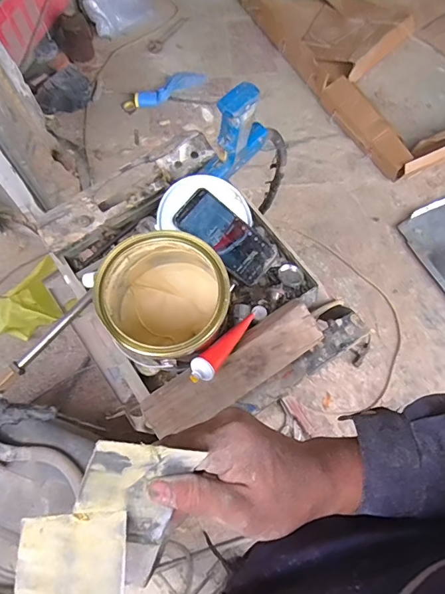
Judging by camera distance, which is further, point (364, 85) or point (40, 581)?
point (364, 85)

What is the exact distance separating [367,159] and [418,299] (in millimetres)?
630

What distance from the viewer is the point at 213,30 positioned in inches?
86.75

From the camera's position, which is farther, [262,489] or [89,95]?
[89,95]

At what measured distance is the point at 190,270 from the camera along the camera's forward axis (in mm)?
627

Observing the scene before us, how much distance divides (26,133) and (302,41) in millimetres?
1312

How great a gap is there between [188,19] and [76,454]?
220.2cm

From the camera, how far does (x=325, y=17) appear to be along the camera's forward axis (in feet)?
6.924

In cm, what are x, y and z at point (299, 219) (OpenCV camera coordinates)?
(30.9, -31.1, 171.0)

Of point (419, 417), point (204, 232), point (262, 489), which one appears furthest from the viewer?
point (204, 232)

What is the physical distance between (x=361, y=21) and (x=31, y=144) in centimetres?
170.1

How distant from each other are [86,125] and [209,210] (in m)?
1.573

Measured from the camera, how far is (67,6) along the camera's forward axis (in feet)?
6.382

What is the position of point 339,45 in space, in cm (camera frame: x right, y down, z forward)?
(55.8, -120.3, 203.2)

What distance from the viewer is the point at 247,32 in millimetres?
2203

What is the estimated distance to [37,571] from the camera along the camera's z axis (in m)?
0.303

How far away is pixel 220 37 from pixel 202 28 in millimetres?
107

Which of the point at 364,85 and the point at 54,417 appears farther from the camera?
the point at 364,85

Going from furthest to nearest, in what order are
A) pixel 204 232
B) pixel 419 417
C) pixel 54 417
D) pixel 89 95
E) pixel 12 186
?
1. pixel 89 95
2. pixel 12 186
3. pixel 54 417
4. pixel 204 232
5. pixel 419 417

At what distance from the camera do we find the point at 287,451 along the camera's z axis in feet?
1.023

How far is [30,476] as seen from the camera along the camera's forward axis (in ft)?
3.419

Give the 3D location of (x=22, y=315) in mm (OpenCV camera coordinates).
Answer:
(-703, 67, 1496)

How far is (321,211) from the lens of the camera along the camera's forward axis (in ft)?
5.656
